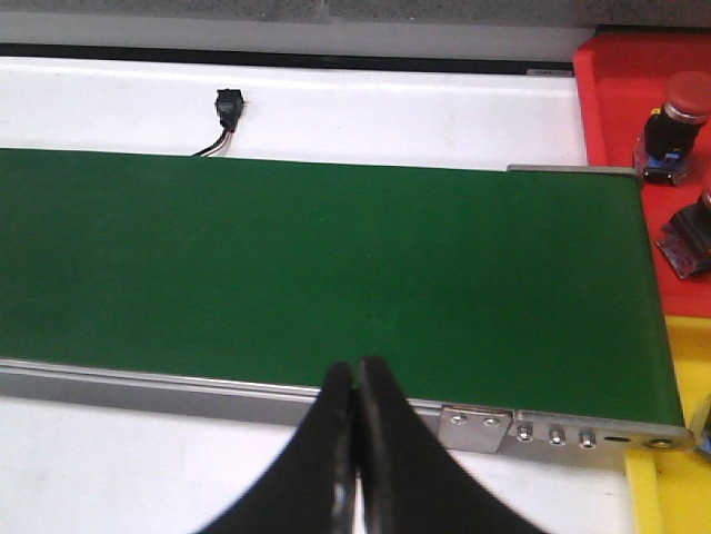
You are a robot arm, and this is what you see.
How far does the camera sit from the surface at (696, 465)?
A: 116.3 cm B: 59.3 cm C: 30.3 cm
C

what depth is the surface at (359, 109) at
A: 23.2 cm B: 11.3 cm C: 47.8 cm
C

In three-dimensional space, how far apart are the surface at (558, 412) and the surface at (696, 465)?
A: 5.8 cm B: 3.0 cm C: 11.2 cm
C

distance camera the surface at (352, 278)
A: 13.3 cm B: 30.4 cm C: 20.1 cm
B

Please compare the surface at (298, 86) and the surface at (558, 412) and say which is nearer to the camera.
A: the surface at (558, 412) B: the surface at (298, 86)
A

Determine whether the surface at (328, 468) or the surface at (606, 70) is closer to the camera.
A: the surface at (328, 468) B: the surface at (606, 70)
A

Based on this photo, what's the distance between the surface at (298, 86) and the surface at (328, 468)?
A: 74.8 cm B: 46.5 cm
B

